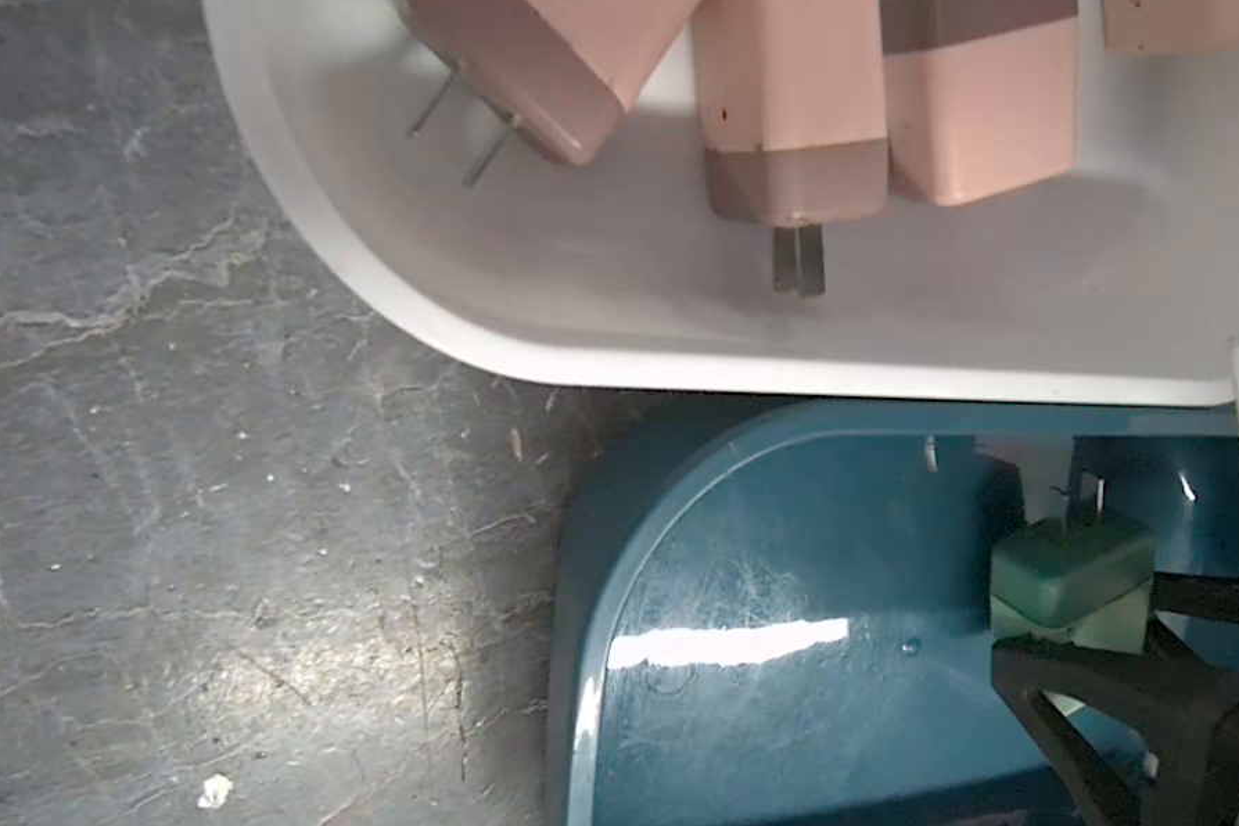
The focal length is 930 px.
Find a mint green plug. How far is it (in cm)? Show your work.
Location: (1067, 573)
Edge pixels: (991, 568), (1153, 586)
Apparent span = sqrt((1153 - 991)^2 + (586 - 568)^2) = 163 px
Actual span ≈ 4.5 cm
Depth = focal length * actual span / apparent span = 930 * 4.5 / 163 = 25.7 cm
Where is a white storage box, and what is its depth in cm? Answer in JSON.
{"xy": [319, 194], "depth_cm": 12.8}
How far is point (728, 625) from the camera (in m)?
0.25
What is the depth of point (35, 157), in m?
0.17
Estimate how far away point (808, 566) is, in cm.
25.8
